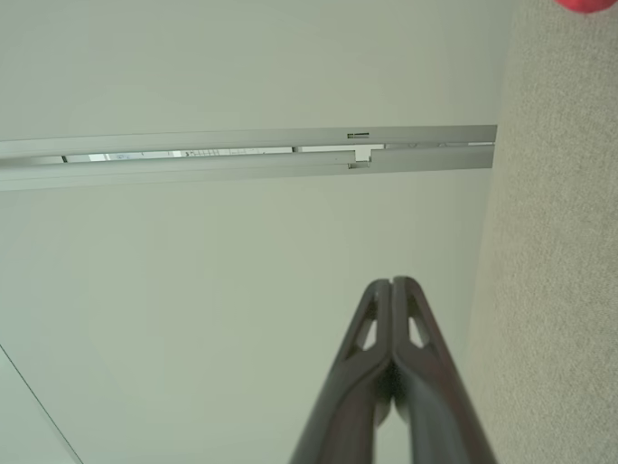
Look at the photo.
From the camera, how far is the point at <294, 85>? -> 63.4 centimeters
How do the point at <84, 364> and the point at <600, 137> compare, which is closer to the camera? -> the point at <600, 137>
Depth estimate for the point at <51, 444>, please. -> 107.3 centimeters
What's the 3D distance the point at <600, 137> to the point at <84, 364>? -> 98.4 centimeters
Out of the point at <269, 453> and the point at <61, 73>, which is closer in? -> the point at <61, 73>
Say the depth of the point at <174, 127>. -> 68.4 centimeters
In three-dimensional space, how far apart are the point at <269, 453> and the point at <51, 444>? -> 50.7 centimeters
What distance separates the point at <294, 85> from the point at <174, 127>? -> 18.7 centimeters
